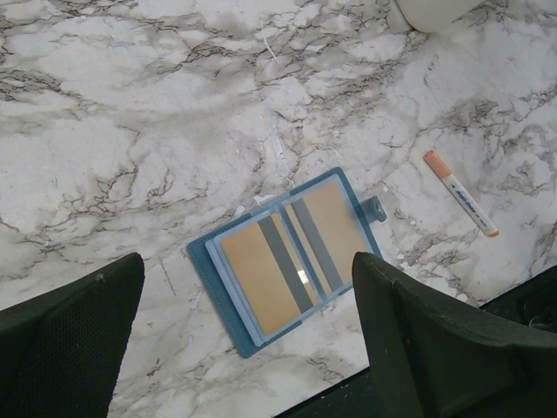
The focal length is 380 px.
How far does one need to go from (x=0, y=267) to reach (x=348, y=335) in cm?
27.7

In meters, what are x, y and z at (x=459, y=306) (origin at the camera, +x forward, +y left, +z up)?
(0.092, -0.044, -0.024)

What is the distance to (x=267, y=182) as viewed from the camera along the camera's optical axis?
0.323 m

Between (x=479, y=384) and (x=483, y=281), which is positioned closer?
(x=479, y=384)

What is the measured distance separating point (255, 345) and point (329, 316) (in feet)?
0.241

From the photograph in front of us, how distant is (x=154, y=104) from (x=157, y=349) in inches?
7.32

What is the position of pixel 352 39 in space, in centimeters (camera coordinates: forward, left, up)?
(37.3, -7.2, 16.6)

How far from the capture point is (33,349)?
75mm

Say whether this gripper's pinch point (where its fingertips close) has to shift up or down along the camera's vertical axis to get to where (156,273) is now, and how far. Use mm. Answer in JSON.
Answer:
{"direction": "down", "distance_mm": 28}

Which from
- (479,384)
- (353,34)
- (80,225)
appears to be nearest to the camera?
(479,384)

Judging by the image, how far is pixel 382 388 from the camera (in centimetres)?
11.7

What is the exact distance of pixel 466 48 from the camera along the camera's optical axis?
0.438 m

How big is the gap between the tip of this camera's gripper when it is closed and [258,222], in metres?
0.157

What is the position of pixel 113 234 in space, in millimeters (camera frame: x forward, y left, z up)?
(270, 120, -19)

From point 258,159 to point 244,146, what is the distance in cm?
1.6

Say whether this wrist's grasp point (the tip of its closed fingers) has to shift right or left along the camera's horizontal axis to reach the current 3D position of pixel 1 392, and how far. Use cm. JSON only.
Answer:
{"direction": "left", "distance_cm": 3.8}

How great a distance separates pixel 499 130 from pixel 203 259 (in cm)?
37.7

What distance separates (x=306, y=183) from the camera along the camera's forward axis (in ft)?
1.094

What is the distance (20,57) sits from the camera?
25.7cm

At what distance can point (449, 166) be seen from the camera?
1.342ft

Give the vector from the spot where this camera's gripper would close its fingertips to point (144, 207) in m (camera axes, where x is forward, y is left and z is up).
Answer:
(0.132, 0.089, 0.021)

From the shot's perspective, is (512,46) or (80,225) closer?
(80,225)

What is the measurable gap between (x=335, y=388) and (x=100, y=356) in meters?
0.273

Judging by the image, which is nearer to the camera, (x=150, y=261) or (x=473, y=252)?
(x=150, y=261)

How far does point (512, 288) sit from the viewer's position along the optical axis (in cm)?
43.1

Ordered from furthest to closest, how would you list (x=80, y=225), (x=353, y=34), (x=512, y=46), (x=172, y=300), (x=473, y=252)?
(x=512, y=46), (x=473, y=252), (x=353, y=34), (x=172, y=300), (x=80, y=225)

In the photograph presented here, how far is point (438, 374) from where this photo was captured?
3.14 inches
